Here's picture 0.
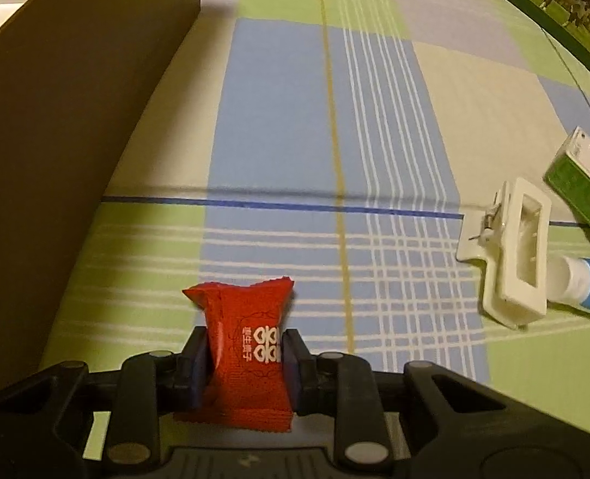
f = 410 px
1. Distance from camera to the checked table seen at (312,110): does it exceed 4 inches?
Yes
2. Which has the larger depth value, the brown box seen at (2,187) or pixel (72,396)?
The brown box seen at (2,187)
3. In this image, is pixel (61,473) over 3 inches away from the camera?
No
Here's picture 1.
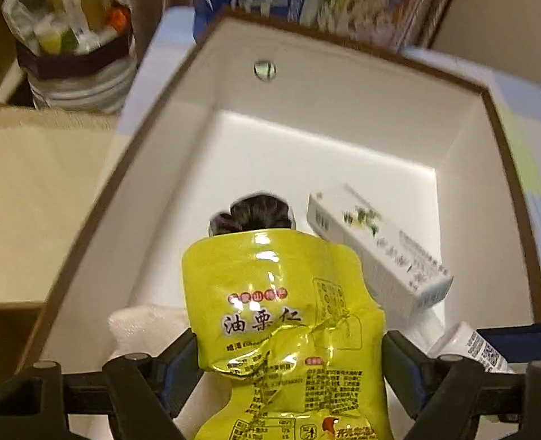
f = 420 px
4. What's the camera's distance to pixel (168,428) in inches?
2.7 inches
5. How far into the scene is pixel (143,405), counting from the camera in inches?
3.1 inches
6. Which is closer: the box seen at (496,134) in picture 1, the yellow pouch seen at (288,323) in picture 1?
The yellow pouch
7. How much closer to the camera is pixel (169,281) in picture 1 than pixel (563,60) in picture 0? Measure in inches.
2.6 inches
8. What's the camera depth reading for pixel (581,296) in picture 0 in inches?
7.4 inches
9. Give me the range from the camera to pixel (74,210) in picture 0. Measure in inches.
6.2 inches
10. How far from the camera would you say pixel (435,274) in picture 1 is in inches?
10.3 inches
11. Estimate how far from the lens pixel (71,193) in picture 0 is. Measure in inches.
5.9 inches
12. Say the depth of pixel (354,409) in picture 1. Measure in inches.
4.8 inches
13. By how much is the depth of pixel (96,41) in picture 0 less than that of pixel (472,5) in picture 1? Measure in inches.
37.9 inches
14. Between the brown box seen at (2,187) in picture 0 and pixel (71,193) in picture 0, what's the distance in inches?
2.0 inches
